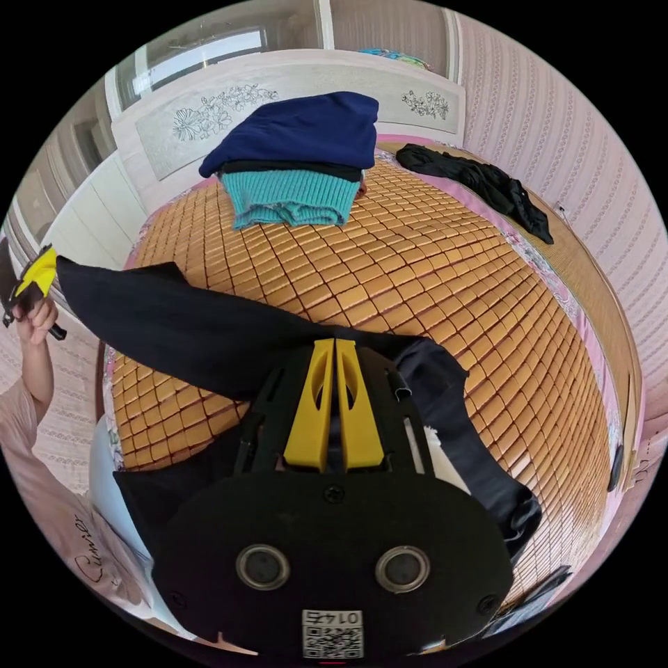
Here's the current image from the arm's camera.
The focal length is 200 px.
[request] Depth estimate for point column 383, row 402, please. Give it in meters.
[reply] 0.077
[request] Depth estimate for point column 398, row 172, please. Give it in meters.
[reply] 0.364
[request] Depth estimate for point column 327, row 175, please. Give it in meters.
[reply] 0.210
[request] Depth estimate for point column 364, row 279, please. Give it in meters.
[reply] 0.208
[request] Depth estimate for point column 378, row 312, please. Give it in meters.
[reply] 0.195
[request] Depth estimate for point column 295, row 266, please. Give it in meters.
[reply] 0.221
